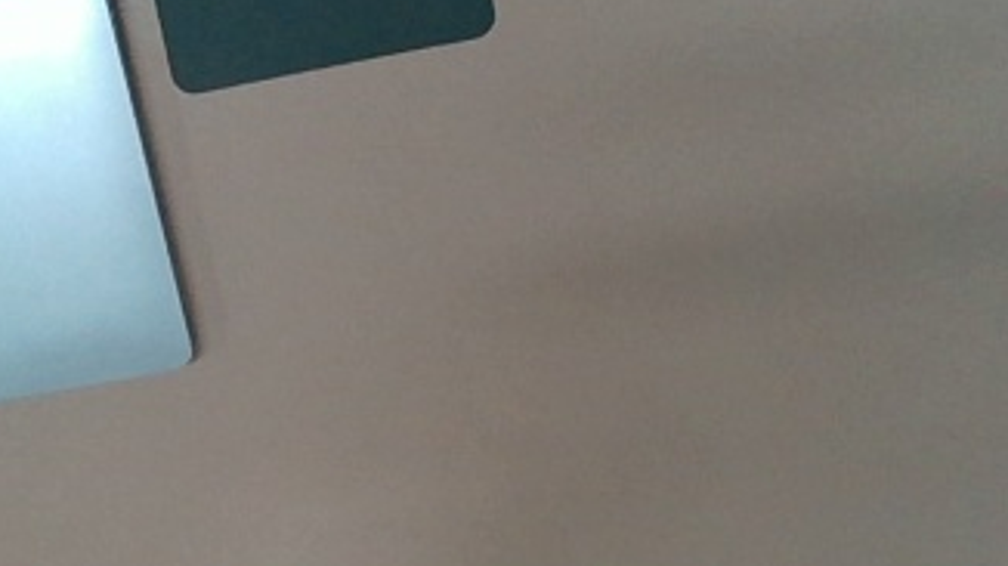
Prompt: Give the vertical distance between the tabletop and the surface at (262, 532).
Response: 0.0 in.

